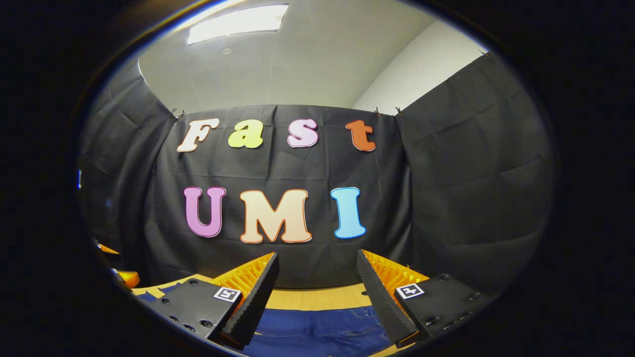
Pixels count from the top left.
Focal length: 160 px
Please tell me the depth of the spot at pixel 274,196 as seen from the camera.
A: 43 inches
B: 29 inches
B
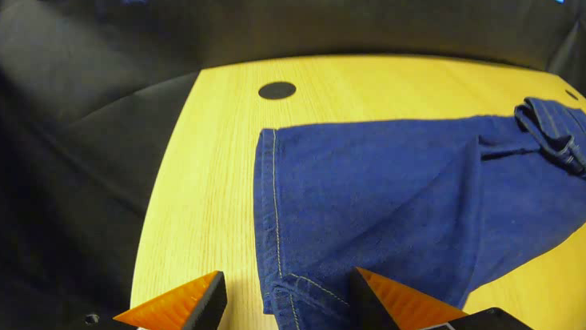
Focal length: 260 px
Please tell me the depth of the yellow wooden table at pixel 207,199 as seen from the camera.
A: 9 inches
B: 2 inches
C: 5 inches
D: 19 inches
A
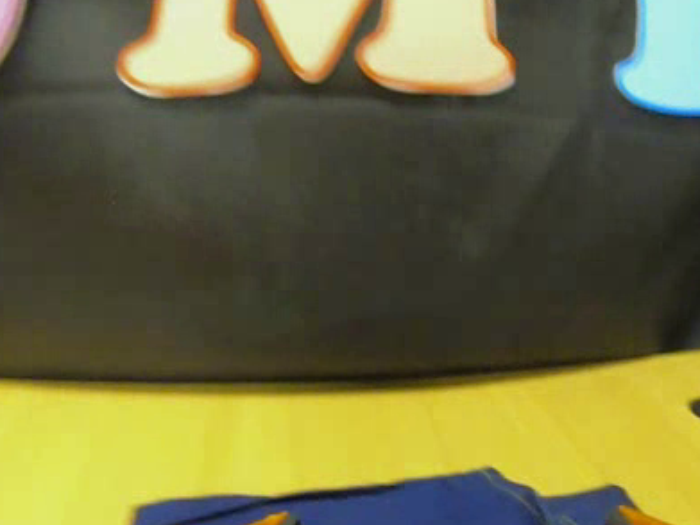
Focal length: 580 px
Please tell me the depth of the spot at pixel 176,199 as seen from the camera.
A: 28 inches
B: 19 inches
C: 40 inches
B
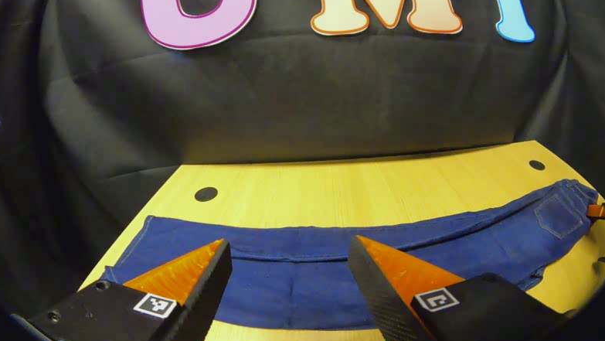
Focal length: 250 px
Please tell me the depth of the wooden table at pixel 335,182 as seen from the camera.
A: 37 inches
B: 67 inches
C: 21 inches
C
